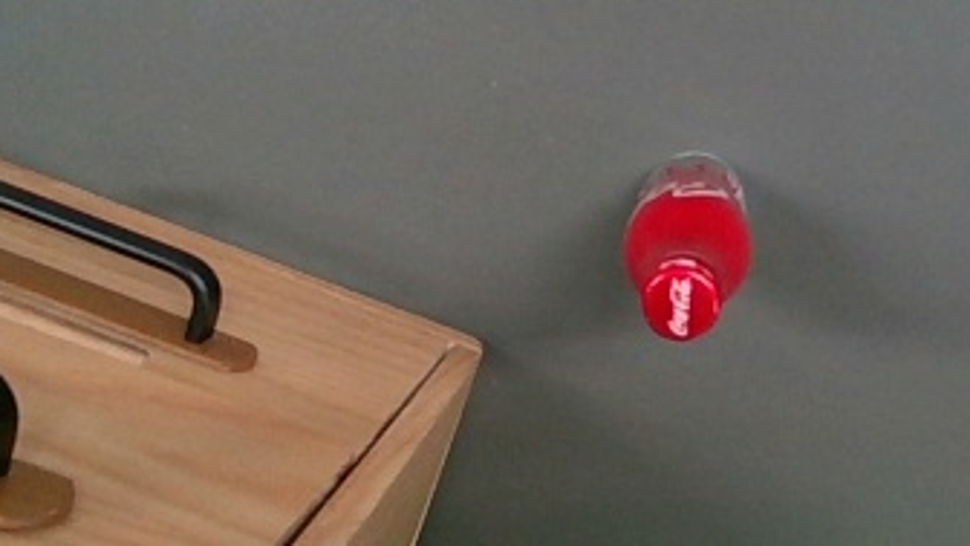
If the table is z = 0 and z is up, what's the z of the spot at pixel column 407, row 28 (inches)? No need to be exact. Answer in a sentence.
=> Relative to the table, the height of the spot at pixel column 407, row 28 is 0 inches.
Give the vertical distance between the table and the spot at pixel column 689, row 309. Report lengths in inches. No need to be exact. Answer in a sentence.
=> The spot at pixel column 689, row 309 is 7 inches above the table.
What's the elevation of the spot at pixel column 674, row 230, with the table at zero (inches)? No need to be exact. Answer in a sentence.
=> The spot at pixel column 674, row 230 is 5 inches above the table.
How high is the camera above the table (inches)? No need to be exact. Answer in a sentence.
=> The lens's height over the table is 22 inches.
